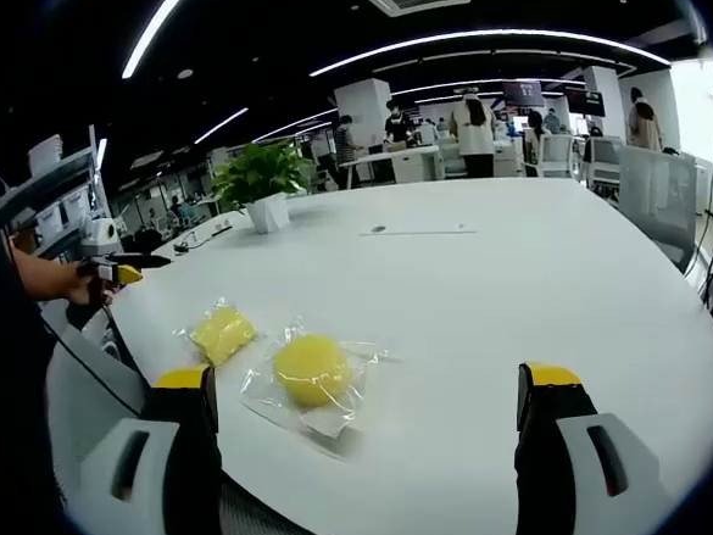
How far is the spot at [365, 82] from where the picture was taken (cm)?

473.6 cm.

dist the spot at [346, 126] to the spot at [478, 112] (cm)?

392.2 cm.

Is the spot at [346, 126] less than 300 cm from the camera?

No.

